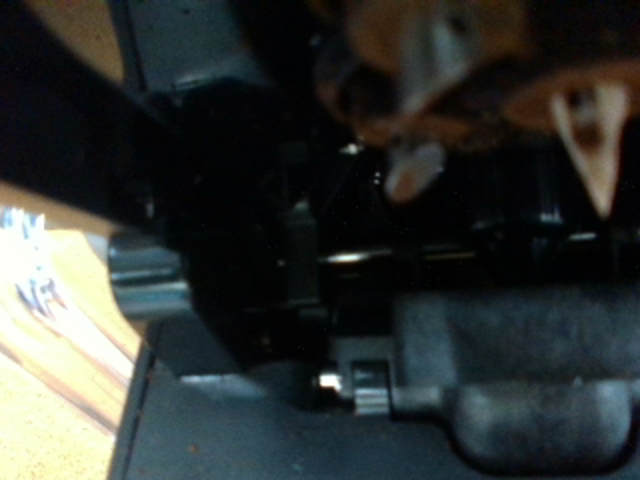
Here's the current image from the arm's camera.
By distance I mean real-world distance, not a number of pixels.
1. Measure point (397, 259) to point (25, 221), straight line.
Close to 7.7 cm.
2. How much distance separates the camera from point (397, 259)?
Approximately 10.1 cm.
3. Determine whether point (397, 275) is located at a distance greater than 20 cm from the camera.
no
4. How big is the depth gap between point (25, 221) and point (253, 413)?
Estimated 3.5 cm.
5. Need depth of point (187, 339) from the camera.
Its depth is about 8.6 cm.
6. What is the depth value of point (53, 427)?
Its depth is about 40.2 cm.
